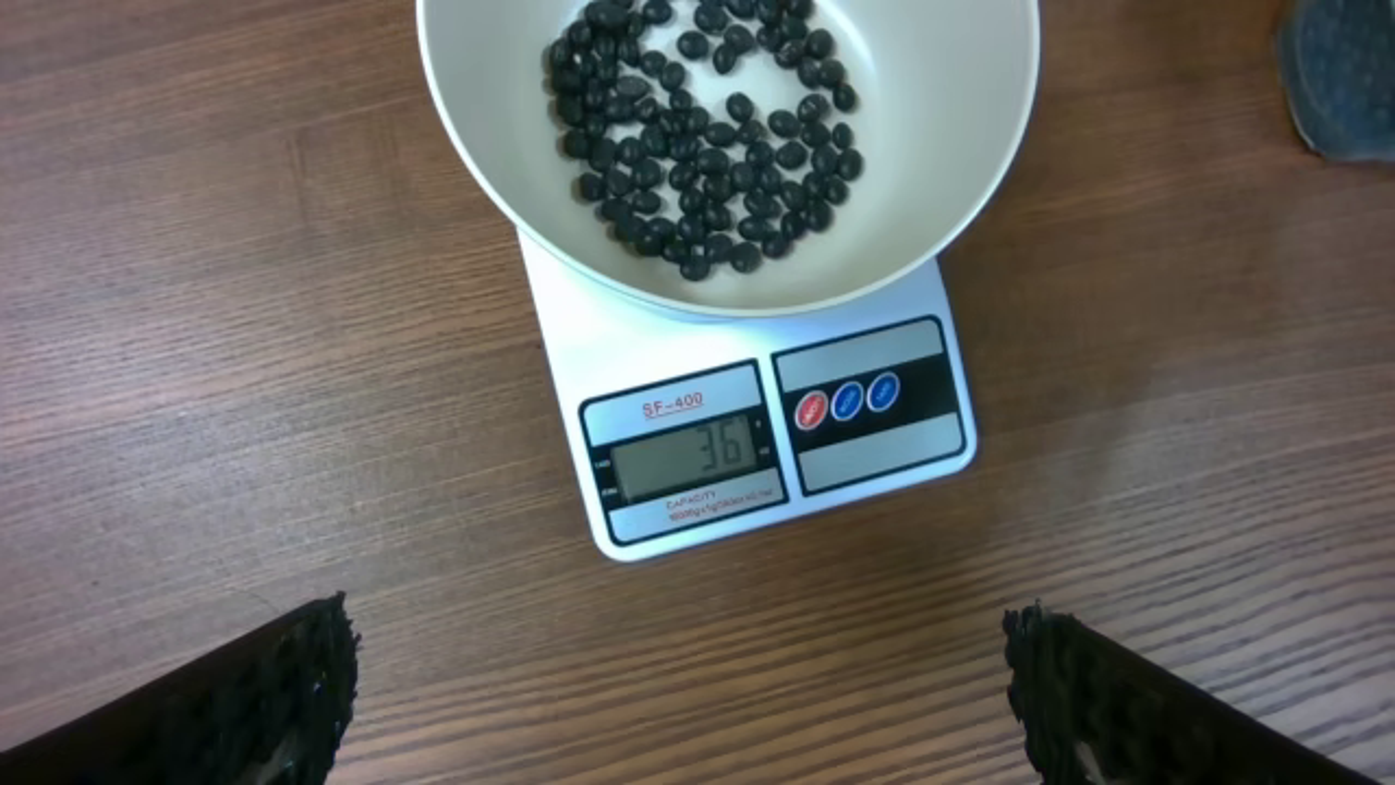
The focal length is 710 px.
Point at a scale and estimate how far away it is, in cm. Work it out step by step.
Pixel: (748, 421)
Edge pixels: (561, 401), (946, 307)
Size in the image = √((946 − 561)² + (401 − 307)²) = 396 px
True size ≈ 14.9 cm
Depth = focal length × true size / size in the image = 710 × 14.9 / 396 = 26.7 cm
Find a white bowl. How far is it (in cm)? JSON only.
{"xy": [942, 55], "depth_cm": 22.5}
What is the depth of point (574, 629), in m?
0.271
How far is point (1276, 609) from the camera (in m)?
0.298
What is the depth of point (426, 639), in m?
0.266
